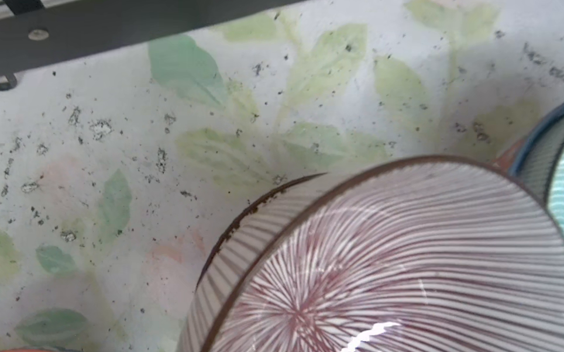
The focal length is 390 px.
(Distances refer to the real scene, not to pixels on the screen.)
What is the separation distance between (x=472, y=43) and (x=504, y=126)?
46 mm

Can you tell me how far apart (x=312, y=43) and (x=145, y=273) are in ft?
0.49

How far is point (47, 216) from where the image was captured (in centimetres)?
18.7

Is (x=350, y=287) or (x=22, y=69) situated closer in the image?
(x=350, y=287)

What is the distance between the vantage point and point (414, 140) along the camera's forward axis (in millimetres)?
242

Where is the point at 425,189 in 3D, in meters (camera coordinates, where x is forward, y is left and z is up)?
(0.117, -0.035, -0.003)

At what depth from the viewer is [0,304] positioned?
179 mm

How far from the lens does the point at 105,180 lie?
196 millimetres

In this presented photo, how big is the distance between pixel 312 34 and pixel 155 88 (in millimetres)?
92

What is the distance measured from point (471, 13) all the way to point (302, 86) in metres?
0.10

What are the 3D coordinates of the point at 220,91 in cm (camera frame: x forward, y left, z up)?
(21.4, 3.5, 4.4)

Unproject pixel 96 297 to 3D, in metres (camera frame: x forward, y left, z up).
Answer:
(0.192, 0.097, -0.060)

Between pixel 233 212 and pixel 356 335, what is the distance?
9.2 cm

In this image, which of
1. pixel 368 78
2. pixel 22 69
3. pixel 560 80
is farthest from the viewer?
pixel 560 80

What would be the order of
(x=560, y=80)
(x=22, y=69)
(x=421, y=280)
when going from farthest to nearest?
(x=560, y=80) → (x=22, y=69) → (x=421, y=280)

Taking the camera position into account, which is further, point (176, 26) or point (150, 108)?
point (150, 108)

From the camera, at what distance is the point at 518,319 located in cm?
13.4

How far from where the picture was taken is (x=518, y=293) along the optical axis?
131 mm

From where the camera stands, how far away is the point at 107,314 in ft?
0.63

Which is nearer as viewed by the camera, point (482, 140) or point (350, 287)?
point (350, 287)

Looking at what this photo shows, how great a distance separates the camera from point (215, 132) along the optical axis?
213 millimetres

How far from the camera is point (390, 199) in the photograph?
120mm

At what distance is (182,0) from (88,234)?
0.396 feet
